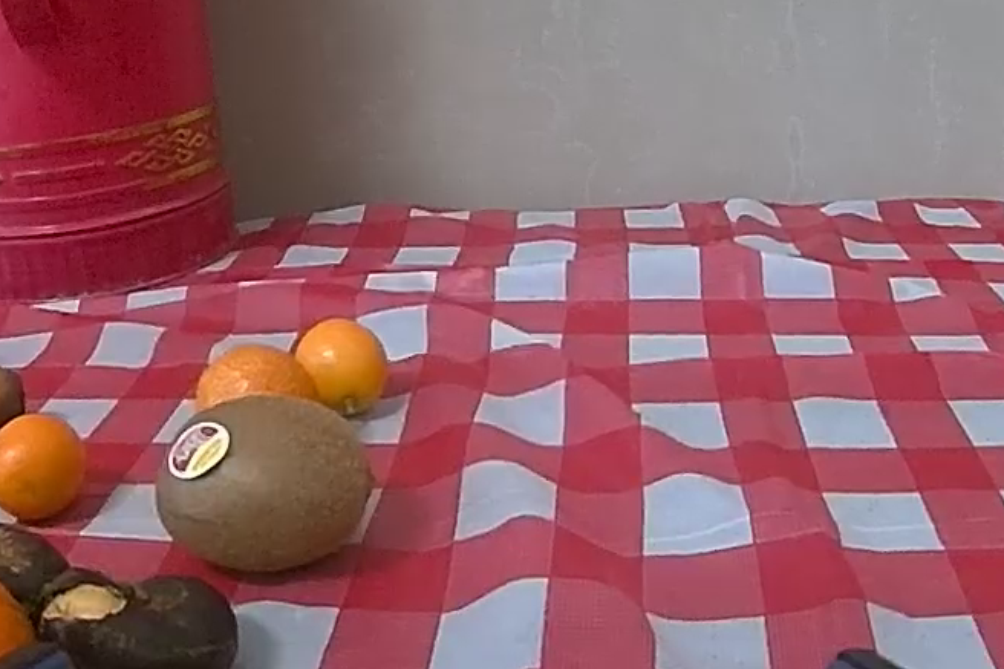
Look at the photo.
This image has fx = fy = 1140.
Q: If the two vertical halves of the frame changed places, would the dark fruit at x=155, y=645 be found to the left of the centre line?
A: no
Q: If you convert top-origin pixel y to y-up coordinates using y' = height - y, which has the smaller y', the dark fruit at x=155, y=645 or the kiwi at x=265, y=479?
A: the dark fruit
